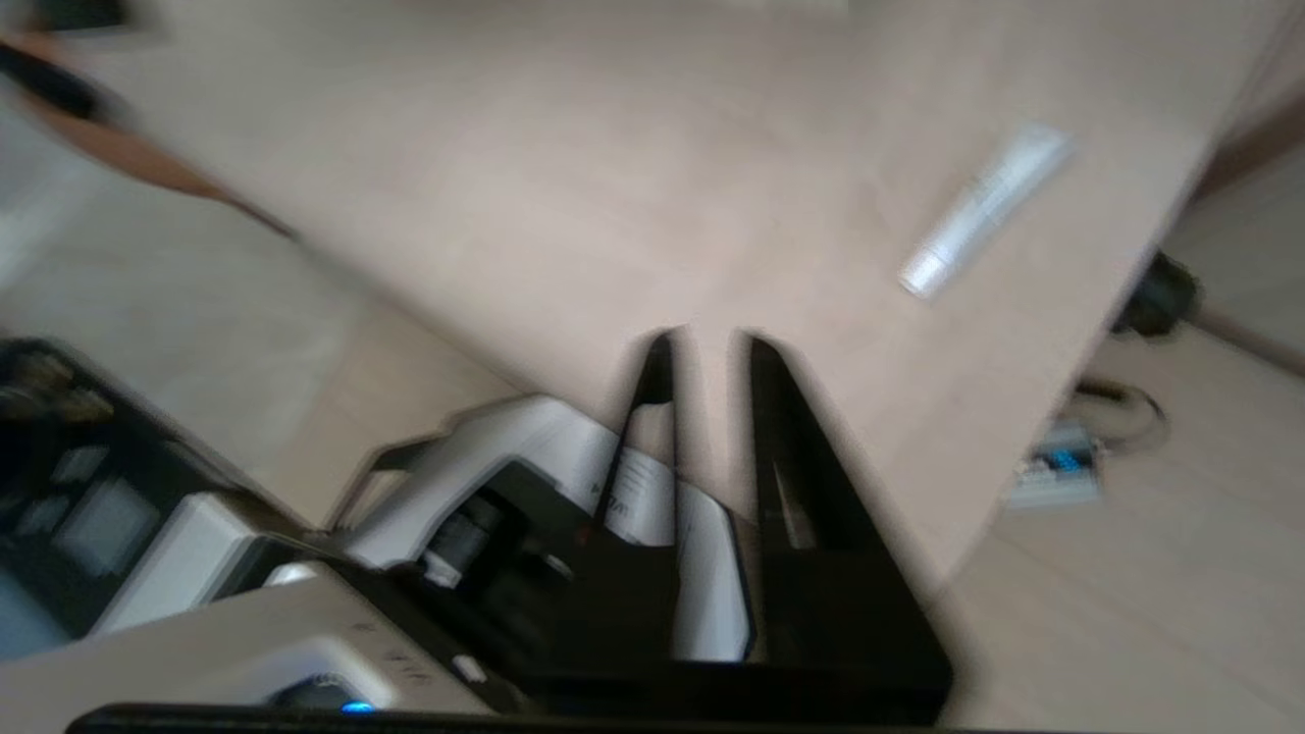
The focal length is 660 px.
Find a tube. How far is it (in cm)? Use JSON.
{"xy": [984, 208], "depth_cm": 22.8}
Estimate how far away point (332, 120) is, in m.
0.309
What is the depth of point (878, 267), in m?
0.236
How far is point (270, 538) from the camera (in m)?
0.459
